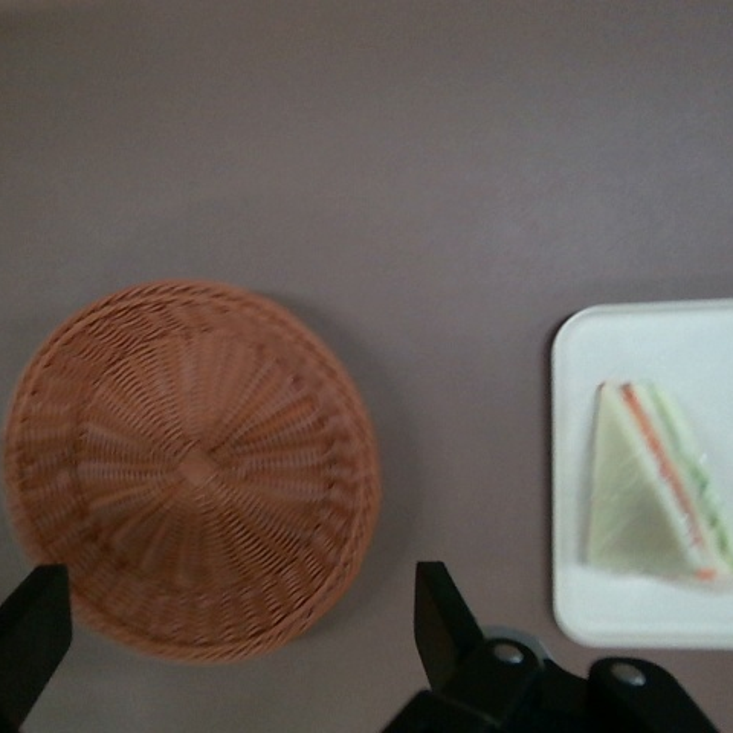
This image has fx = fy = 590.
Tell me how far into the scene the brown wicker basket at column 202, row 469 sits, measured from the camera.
0.484 metres
